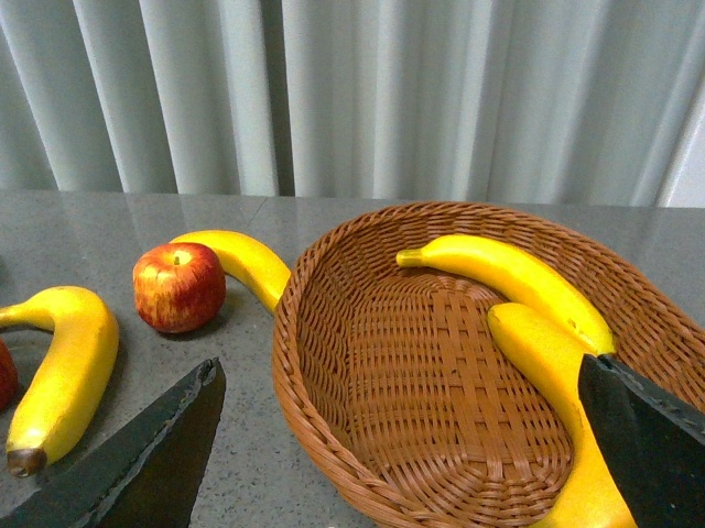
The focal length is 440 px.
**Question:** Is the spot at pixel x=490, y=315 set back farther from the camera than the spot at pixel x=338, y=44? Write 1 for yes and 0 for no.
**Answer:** 0

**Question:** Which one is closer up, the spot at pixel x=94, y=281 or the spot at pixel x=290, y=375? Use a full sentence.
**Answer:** In the comparison between the spot at pixel x=94, y=281 and the spot at pixel x=290, y=375, the closer to the camera is the spot at pixel x=290, y=375.

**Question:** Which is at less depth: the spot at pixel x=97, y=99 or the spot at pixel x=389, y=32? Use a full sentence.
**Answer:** The spot at pixel x=97, y=99 and the spot at pixel x=389, y=32 differ in depth, and the closer of them is the spot at pixel x=389, y=32.

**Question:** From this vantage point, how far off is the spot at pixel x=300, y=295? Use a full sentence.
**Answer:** The distance between the lens and the spot at pixel x=300, y=295 is 296 mm.

